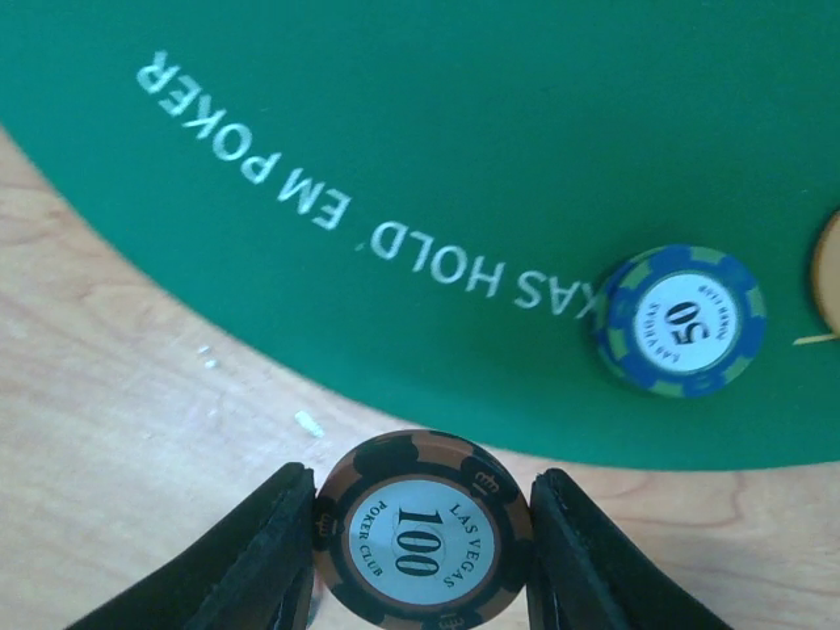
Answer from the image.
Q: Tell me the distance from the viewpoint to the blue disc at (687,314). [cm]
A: 13.5 cm
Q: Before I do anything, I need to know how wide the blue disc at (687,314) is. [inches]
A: 1.6 in
